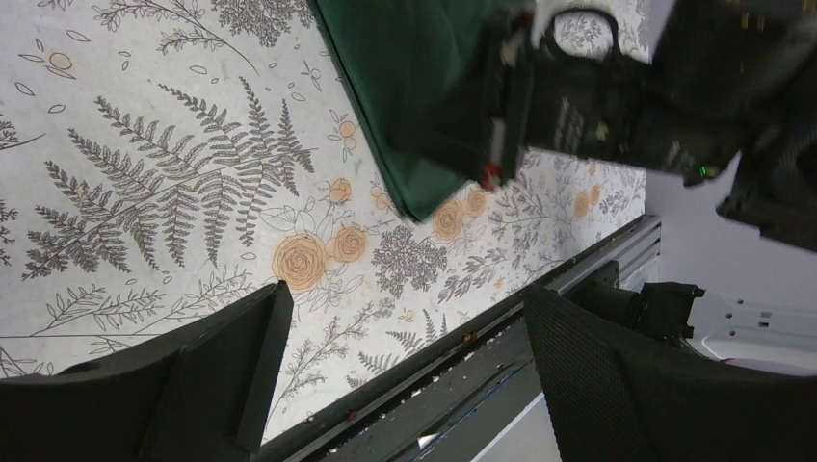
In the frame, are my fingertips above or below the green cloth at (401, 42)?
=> Below
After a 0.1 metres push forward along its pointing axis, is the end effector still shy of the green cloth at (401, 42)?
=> Yes
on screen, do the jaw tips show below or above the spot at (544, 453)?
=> Above
